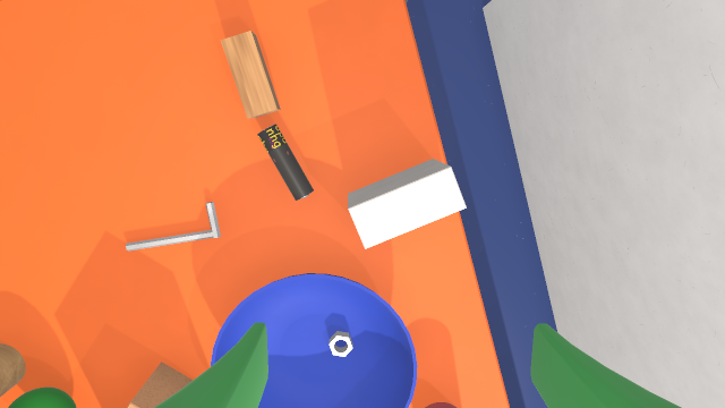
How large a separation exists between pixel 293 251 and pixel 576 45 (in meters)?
0.683

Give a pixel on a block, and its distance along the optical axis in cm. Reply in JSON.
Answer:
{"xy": [250, 75], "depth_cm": 38.9}

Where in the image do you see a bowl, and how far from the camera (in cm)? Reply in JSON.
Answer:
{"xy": [308, 349], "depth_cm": 44.8}

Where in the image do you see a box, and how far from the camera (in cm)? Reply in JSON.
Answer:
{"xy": [404, 202], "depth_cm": 35.4}

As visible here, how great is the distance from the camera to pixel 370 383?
1.470 feet

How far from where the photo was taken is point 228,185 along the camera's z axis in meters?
0.424

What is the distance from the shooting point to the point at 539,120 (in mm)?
1105

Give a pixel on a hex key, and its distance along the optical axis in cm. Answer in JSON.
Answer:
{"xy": [185, 237], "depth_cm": 42.4}

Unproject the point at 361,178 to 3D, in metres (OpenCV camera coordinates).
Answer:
(-0.001, -0.023, 0.427)

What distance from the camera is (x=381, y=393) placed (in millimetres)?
441

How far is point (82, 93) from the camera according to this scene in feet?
1.336

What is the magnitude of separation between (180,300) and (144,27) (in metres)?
0.238

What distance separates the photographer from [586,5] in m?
0.782

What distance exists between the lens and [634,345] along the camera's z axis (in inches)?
37.66

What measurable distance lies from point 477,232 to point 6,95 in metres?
1.159

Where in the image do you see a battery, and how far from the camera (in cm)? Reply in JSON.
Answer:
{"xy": [286, 162], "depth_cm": 40.5}

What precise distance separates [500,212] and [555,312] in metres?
0.334

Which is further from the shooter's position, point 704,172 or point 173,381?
point 704,172

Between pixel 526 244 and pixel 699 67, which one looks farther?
pixel 526 244

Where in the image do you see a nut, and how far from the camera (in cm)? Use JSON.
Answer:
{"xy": [338, 349], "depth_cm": 44.3}

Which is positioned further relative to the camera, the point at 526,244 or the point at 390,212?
the point at 526,244

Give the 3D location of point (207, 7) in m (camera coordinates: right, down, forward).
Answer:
(-0.128, -0.162, 0.399)

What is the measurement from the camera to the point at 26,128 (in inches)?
16.17
